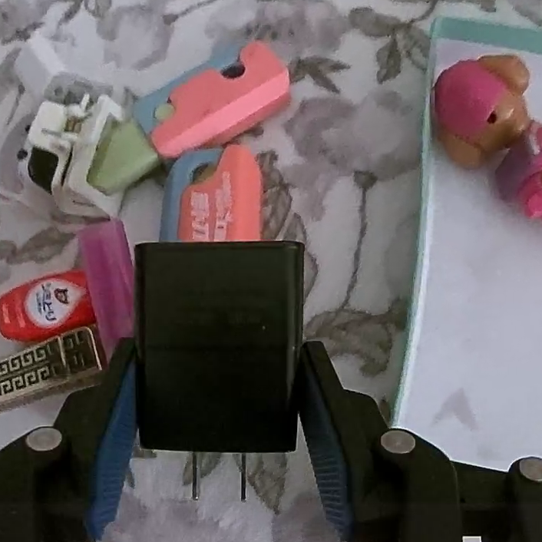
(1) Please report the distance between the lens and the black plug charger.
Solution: About 10.3 cm
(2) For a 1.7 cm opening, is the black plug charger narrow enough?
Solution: No
